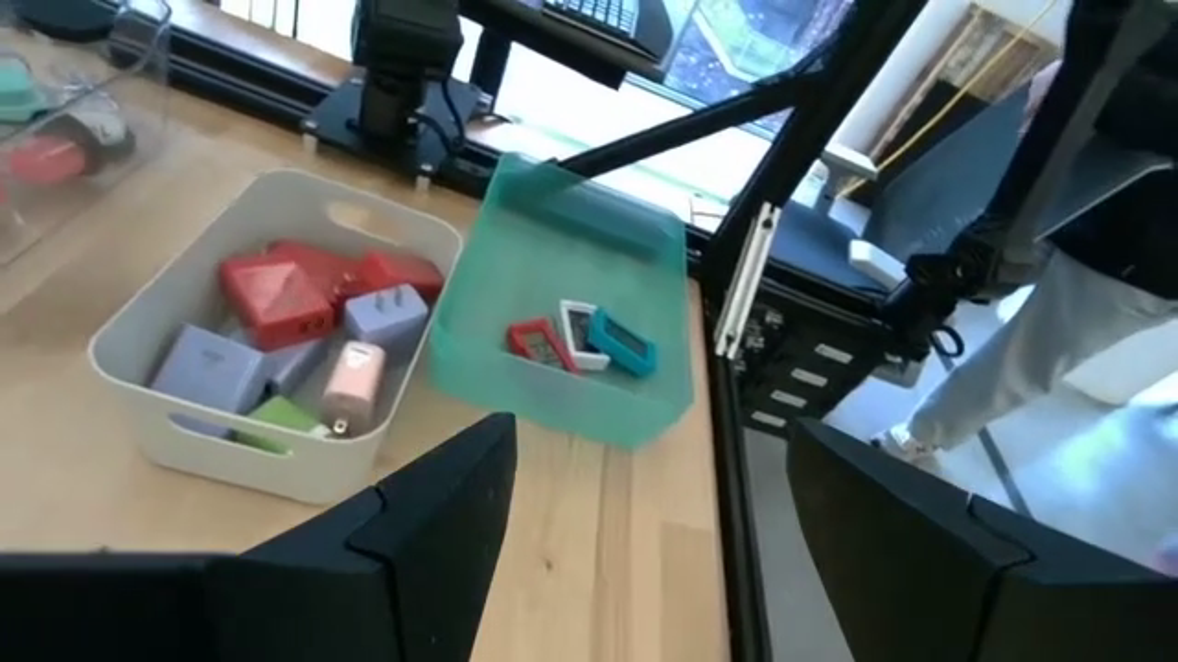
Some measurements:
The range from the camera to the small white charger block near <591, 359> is 48.4 centimeters.
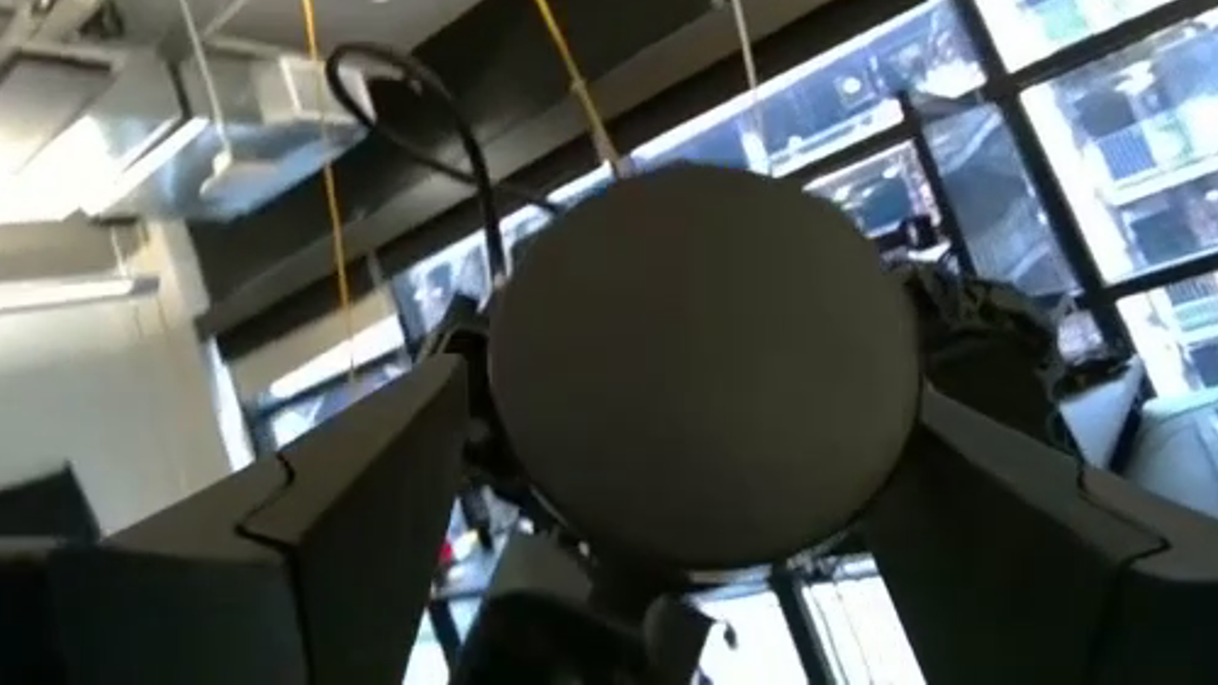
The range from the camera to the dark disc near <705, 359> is 8.8 centimeters.
